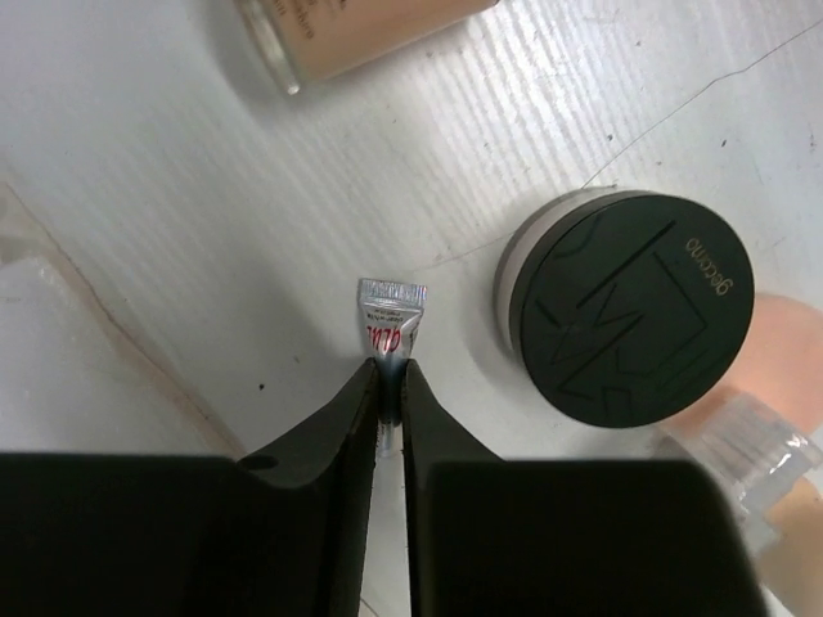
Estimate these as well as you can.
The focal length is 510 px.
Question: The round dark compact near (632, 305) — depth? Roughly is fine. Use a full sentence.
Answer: The round dark compact near (632, 305) lies at roughly 5 in from the camera.

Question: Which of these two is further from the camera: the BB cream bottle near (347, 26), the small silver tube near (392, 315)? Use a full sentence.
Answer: Of the pair the BB cream bottle near (347, 26) and the small silver tube near (392, 315), the one farther out is the small silver tube.

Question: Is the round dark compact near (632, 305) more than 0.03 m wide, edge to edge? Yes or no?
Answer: Yes

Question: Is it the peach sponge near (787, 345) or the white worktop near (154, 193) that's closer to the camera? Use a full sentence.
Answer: Looking at the peach sponge near (787, 345) and the white worktop near (154, 193), what sits nearer the lens is the white worktop.

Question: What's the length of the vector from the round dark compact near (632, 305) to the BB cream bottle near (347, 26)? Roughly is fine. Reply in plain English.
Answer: Straight-line distance, the round dark compact near (632, 305) to the BB cream bottle near (347, 26): 4 in.

